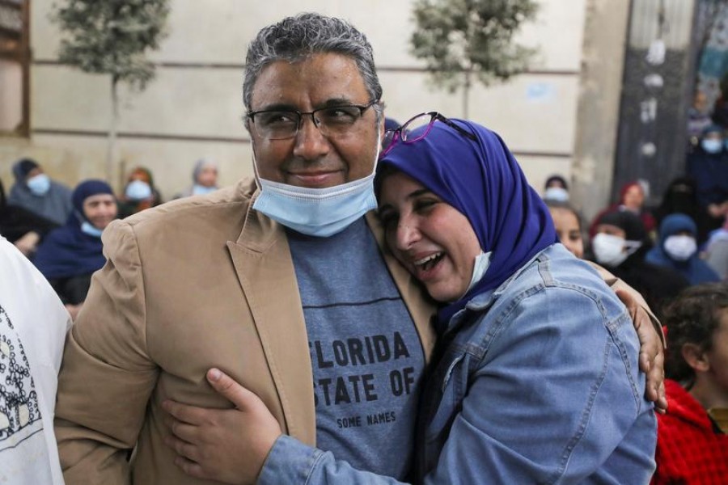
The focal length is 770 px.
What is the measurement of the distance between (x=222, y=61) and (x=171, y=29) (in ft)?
2.31

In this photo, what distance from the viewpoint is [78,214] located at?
16.8 ft

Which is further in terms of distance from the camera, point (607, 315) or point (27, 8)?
point (27, 8)

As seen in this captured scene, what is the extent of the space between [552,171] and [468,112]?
118 centimetres

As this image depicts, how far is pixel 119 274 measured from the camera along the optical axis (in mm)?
1581

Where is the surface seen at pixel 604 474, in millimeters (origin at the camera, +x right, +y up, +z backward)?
(504, -487, -1618)

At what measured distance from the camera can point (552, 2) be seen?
8680mm

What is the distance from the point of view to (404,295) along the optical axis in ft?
5.82

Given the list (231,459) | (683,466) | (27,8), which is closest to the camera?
(231,459)

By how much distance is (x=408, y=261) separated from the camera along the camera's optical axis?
5.86 ft

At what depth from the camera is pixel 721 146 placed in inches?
340

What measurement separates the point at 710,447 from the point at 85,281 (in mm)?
3503

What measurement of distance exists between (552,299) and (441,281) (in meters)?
0.28

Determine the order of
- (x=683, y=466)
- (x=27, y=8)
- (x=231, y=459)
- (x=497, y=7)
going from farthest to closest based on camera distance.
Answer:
(x=27, y=8), (x=497, y=7), (x=683, y=466), (x=231, y=459)

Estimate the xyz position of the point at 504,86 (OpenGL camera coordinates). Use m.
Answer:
(1.60, 1.78, -8.79)

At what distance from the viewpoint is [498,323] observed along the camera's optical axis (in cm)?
160

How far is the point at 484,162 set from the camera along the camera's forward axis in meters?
1.78

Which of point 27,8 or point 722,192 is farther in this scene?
point 27,8

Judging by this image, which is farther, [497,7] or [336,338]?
[497,7]

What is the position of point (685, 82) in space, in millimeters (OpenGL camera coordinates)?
(3612, 1795, -8680)

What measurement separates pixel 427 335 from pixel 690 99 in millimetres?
8027

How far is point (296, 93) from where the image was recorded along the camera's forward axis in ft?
5.21

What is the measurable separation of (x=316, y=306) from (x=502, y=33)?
6.77m
